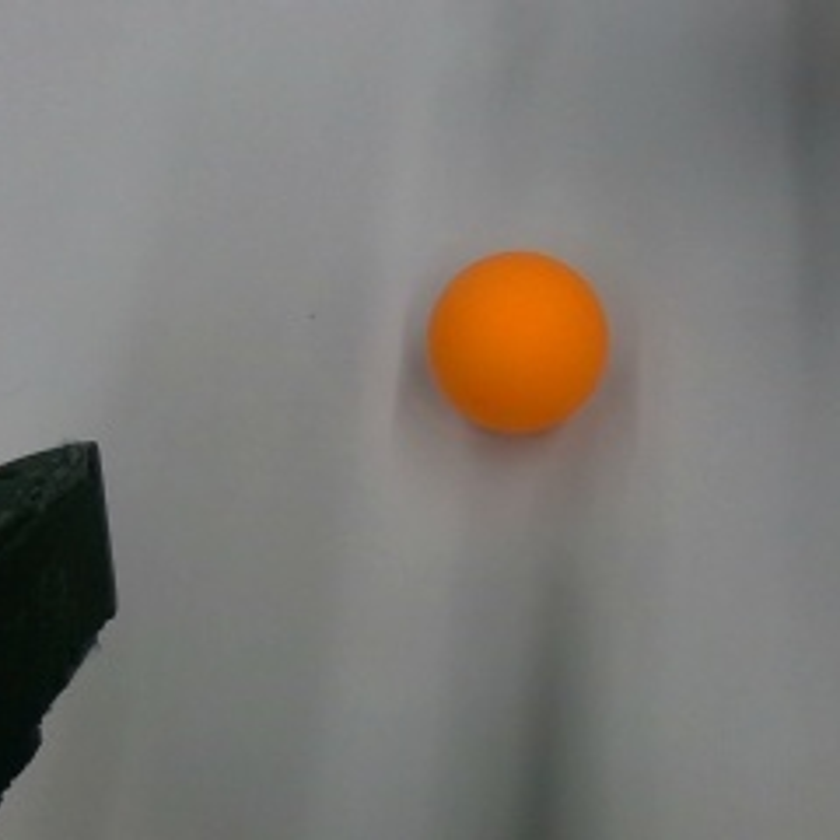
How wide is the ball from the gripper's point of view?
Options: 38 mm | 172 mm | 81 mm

38 mm

